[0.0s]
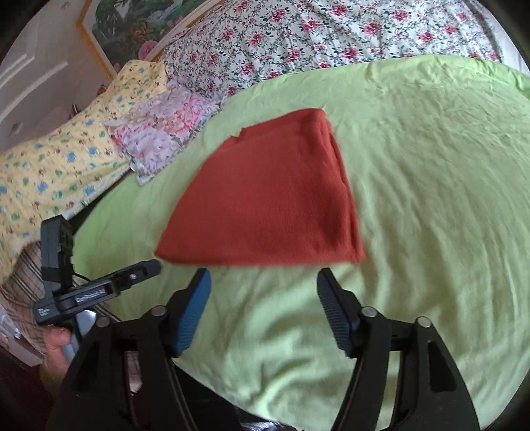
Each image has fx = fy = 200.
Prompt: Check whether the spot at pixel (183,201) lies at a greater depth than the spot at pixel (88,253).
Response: nope

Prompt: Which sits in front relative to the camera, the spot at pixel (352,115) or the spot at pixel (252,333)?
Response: the spot at pixel (252,333)

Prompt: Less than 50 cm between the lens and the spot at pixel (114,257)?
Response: yep

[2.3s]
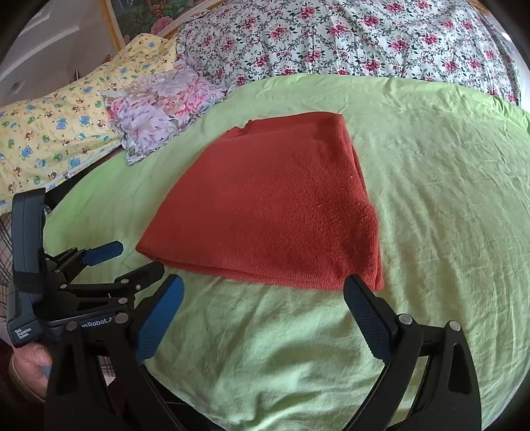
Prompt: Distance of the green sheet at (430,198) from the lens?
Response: approximately 17.4 cm

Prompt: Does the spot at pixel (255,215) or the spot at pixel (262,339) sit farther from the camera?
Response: the spot at pixel (255,215)

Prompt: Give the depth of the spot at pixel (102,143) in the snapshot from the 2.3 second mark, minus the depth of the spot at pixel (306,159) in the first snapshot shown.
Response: 18.9 cm

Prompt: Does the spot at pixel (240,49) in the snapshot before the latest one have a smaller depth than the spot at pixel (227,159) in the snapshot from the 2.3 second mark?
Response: nope

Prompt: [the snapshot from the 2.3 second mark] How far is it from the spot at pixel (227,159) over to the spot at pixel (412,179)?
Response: approximately 23.6 cm

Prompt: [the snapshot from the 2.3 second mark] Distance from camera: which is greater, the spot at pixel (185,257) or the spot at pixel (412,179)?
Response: the spot at pixel (412,179)

